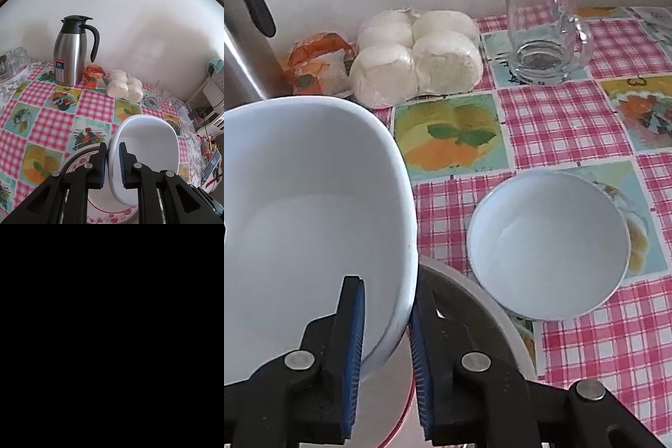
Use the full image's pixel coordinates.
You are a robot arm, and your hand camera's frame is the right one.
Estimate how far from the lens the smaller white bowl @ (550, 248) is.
around 27.8 cm
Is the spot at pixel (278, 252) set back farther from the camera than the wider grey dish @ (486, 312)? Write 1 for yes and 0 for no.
0
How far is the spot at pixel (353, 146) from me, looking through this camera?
around 14.2 cm
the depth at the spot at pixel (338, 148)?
around 14.6 cm
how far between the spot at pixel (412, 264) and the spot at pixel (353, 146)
around 5.7 cm
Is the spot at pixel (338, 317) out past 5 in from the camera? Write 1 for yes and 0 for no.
0
